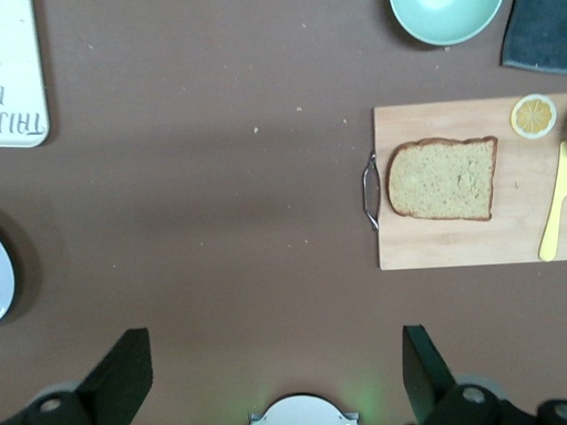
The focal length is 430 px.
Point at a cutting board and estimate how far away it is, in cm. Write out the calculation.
Location: (412, 242)
Edges: (379, 187), (555, 177)
Apparent size = sqrt((555 - 379)^2 + (187 - 177)^2) = 176 px
Actual size ≈ 23.9 cm
Distance = focal length * actual size / apparent size = 430 * 23.9 / 176 = 58.4 cm
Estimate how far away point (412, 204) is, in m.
0.591
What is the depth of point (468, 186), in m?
0.581
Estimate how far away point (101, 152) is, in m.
0.610
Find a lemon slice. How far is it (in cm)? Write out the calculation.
Location: (533, 117)
Edges: (511, 116), (556, 116)
Apparent size = 556 - 511 = 45 px
Actual size ≈ 5.9 cm
Distance = focal length * actual size / apparent size = 430 * 5.9 / 45 = 56.4 cm
